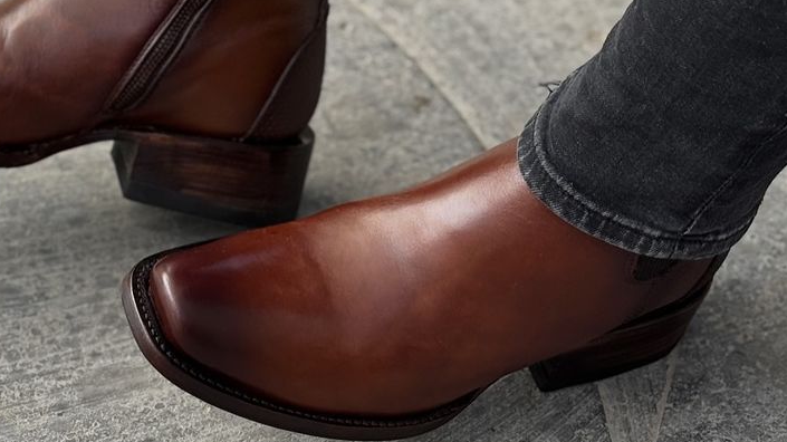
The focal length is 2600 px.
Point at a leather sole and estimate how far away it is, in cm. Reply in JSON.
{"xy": [544, 373], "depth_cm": 126.8}
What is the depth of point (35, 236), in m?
1.369
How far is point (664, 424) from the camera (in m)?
1.267
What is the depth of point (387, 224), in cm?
120.0
